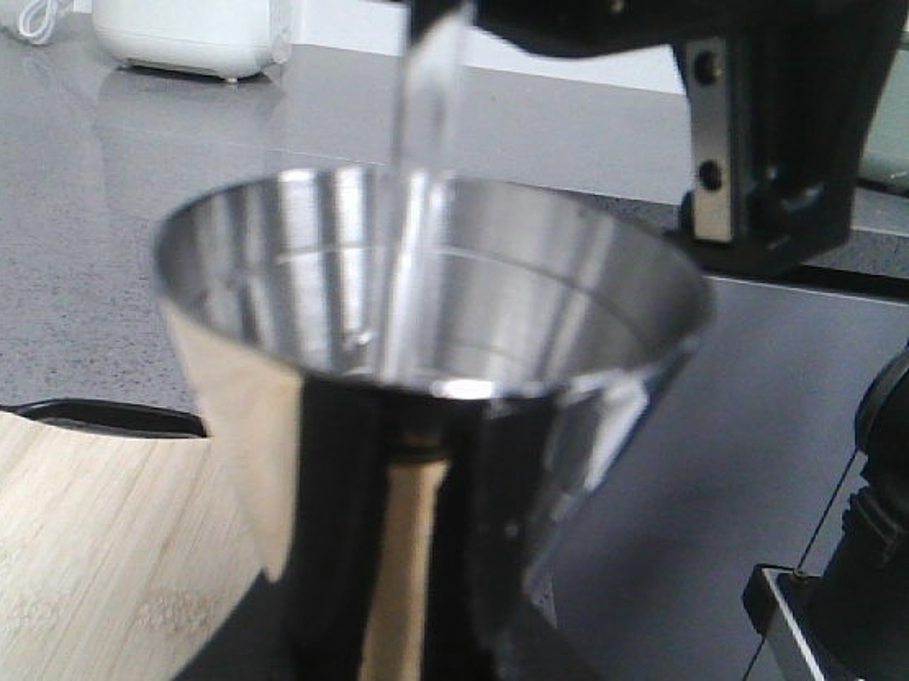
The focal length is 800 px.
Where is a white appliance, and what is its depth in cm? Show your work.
Pixel: (230, 40)
Endpoints: (100, 40), (289, 40)
Apparent size = 289 - 100 = 189 px
Physical size ~ 21.1 cm
Depth = focal length * physical size / apparent size = 800 * 21.1 / 189 = 89.3 cm
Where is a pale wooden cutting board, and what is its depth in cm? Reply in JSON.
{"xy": [48, 568], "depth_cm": 23.6}
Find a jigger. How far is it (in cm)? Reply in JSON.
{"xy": [408, 487], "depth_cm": 6.7}
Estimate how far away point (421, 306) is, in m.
0.13
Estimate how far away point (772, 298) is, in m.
0.70
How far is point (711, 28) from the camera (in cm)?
10.6
